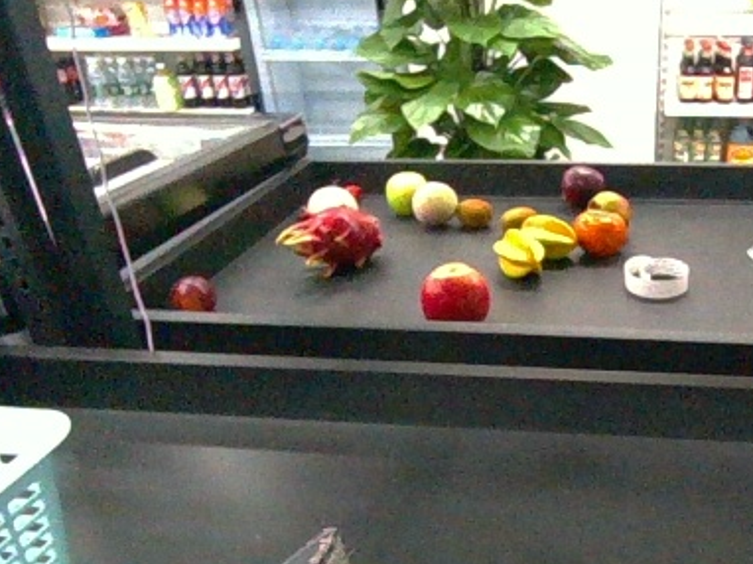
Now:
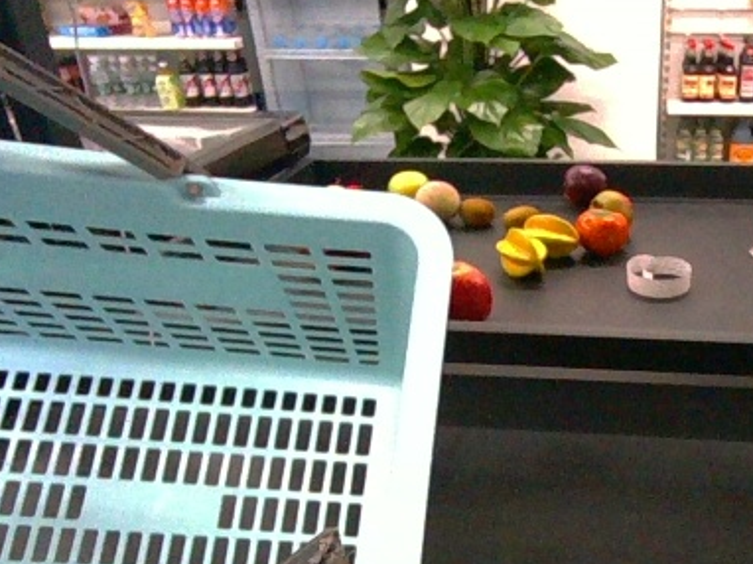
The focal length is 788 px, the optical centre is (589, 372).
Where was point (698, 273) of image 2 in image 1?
[696, 273]
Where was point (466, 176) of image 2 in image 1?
[463, 177]
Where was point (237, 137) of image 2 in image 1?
[236, 138]
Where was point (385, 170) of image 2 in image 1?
[383, 171]
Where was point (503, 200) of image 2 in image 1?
[502, 201]
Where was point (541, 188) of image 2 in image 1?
[538, 189]
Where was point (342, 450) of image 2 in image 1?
moved
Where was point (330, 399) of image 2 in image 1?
moved
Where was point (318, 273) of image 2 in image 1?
moved
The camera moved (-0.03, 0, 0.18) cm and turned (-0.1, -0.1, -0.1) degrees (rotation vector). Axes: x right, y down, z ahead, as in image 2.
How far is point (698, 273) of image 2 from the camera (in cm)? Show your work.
Match in image 1: (696, 273)
Lens distortion: small
Corrected for the turn = (696, 273) rotated by (0.1, 0.1, 0.1) degrees = (698, 272)
Shift in y = 272 - 273 = -1 px, too small to triangulate
Depth ≈ 122.1 cm
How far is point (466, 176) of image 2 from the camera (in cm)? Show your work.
Match in image 1: (463, 177)
Lens distortion: small
Corrected for the turn = (463, 177) rotated by (0.1, 0.1, 0.1) degrees = (465, 175)
Shift in x = 465 - 466 = -1 px, too small to triangulate
Depth ≈ 160.4 cm
